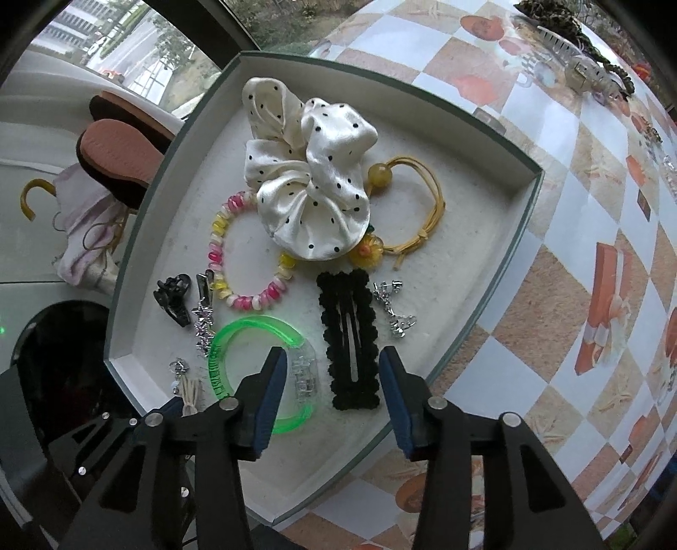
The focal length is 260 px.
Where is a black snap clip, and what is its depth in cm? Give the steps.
Pixel: (349, 339)
Opposite edges: (326, 343), (377, 337)
Size in the image = sqrt((377 - 326)^2 + (343 - 337)^2) = 51 px
Physical size ≈ 2.8 cm
Distance from the camera = focal length * physical size / size in the image = 260 * 2.8 / 51 = 14.3 cm
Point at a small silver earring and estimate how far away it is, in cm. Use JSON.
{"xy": [394, 318], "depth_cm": 13.9}
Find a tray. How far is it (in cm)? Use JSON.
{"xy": [437, 282], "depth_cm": 13.4}
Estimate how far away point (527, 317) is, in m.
0.123
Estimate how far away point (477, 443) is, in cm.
6.2
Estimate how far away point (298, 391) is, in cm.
14.2
